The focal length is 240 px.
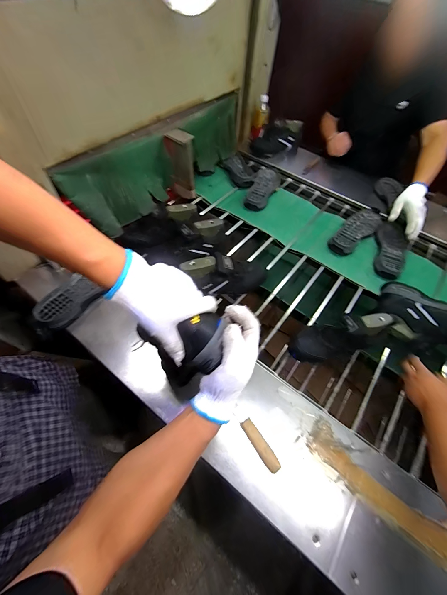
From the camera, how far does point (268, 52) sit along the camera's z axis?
1.00m

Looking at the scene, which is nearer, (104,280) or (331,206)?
(104,280)

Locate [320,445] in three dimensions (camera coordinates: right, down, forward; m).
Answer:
(0.210, 0.319, 0.525)

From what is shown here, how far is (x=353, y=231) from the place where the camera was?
93.4cm

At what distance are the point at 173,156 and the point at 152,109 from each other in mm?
139

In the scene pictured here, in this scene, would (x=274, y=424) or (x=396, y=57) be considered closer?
(x=274, y=424)

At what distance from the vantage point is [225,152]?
44.37 inches

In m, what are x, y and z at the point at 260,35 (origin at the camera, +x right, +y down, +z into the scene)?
(0.142, -1.002, 0.930)

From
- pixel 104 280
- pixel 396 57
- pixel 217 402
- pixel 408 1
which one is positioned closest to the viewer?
pixel 104 280

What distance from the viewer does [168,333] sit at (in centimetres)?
34.3

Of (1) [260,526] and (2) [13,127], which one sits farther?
(1) [260,526]

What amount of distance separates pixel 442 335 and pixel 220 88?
1120 mm

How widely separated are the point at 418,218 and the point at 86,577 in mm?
1134

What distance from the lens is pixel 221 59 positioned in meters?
0.87

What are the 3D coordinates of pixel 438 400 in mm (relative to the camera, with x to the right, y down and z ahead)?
(453, 217, 515)

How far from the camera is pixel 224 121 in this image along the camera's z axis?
104.1 centimetres

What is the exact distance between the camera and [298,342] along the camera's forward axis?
2.107 ft

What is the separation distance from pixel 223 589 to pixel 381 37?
210.1 centimetres

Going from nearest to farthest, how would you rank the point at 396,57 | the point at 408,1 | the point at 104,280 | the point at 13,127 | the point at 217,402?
1. the point at 104,280
2. the point at 217,402
3. the point at 13,127
4. the point at 408,1
5. the point at 396,57

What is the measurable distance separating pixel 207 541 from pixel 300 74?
1.98 m

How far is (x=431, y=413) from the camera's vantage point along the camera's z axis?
1.676ft

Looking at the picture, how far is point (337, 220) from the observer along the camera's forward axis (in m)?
1.00

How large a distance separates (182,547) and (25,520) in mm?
845
